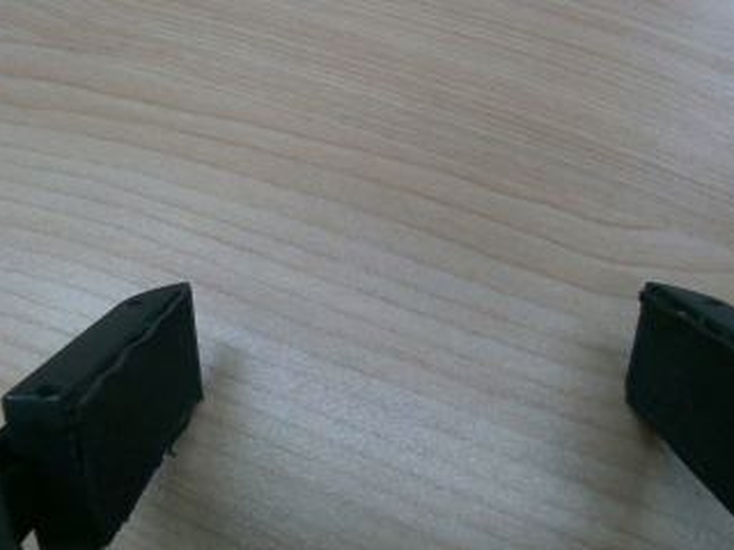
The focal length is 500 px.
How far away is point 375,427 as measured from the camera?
95mm

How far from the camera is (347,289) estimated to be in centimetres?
10.8

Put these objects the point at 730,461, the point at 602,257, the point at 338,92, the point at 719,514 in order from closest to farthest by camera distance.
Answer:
1. the point at 730,461
2. the point at 719,514
3. the point at 602,257
4. the point at 338,92

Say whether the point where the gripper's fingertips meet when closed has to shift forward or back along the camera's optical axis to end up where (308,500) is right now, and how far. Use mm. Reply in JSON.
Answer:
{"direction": "back", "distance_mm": 24}

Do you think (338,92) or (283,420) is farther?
(338,92)

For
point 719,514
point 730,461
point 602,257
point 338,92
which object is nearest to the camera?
point 730,461

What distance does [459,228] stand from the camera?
0.380 ft

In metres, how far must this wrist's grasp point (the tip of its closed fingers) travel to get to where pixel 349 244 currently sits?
0.02

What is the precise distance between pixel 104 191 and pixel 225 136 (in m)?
0.03

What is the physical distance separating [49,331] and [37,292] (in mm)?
10

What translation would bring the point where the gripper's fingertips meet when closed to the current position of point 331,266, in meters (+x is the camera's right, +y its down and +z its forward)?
(-0.018, -0.008, -0.001)

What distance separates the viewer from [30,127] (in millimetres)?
131

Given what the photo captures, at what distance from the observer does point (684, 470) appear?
0.299 feet

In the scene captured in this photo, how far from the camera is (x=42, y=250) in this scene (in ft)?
0.37

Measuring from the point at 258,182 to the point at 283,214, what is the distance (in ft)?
0.04

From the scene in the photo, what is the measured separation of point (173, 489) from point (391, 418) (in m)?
0.04

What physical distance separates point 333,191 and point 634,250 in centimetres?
7.1

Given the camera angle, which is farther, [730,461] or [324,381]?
[324,381]

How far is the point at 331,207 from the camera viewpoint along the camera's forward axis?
119 mm

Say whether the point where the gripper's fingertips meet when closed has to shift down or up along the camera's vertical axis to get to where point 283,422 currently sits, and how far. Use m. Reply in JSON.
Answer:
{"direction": "down", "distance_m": 0.022}

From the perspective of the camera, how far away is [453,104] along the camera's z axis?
134 mm

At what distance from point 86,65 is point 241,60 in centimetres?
4.5

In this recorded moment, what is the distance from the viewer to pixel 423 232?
11.5cm

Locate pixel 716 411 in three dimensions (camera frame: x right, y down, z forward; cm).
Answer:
(4.8, 1.9, 6.7)

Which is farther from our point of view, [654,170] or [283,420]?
[654,170]

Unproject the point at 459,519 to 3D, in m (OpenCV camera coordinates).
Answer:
(0.016, 0.043, 0.087)

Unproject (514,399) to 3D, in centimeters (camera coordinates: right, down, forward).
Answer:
(2.9, 2.4, 9.7)
